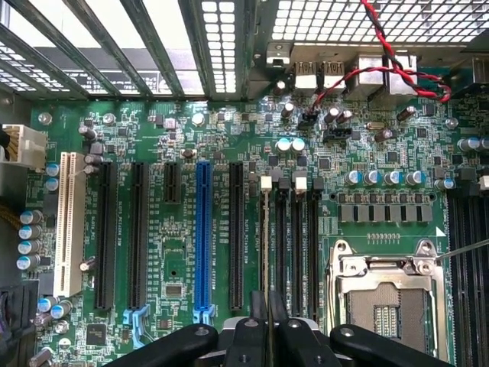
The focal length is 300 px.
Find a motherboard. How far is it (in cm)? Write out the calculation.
Pixel: (180, 208)
Edges: (23, 233), (449, 229)
Apparent size = √((449 - 23)² + (233 - 229)²) = 426 px
Real size ≈ 27.3 cm
Distance = focal length · real size / apparent size = 300 · 27.3 / 426 = 19.2 cm
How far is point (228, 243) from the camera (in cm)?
19.3
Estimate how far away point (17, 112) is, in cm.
19.3
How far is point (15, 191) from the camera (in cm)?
18.7
